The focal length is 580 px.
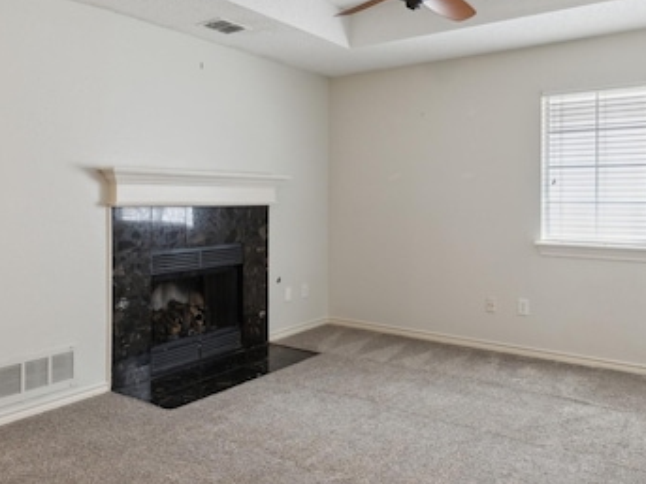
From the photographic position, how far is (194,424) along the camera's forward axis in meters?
3.32

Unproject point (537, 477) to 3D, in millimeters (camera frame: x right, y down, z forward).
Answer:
(972, 1054, 2741)

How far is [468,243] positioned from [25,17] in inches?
142

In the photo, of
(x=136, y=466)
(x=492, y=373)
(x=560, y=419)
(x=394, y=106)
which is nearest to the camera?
(x=136, y=466)

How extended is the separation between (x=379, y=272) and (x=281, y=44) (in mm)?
2255

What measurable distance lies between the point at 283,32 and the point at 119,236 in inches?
72.4

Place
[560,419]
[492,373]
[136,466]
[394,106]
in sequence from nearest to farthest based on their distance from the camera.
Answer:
[136,466] < [560,419] < [492,373] < [394,106]

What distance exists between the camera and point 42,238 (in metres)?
3.48

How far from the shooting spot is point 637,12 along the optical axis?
358 cm

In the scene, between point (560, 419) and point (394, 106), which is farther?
point (394, 106)

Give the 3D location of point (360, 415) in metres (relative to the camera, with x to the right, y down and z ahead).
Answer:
(0.22, 0.99, 3.48)

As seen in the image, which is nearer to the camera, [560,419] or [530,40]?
[560,419]

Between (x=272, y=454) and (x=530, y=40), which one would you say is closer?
(x=272, y=454)

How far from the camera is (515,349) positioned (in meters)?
4.74

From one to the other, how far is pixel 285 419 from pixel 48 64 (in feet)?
8.23

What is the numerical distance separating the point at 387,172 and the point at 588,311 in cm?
205

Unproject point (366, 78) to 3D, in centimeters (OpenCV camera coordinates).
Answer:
(41, -156, 541)

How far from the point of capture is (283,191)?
526cm

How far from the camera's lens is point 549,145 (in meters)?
4.51

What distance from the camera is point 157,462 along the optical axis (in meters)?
2.87

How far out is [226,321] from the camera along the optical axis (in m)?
4.93

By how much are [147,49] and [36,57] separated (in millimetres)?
813

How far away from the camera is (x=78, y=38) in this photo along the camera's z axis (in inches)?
140
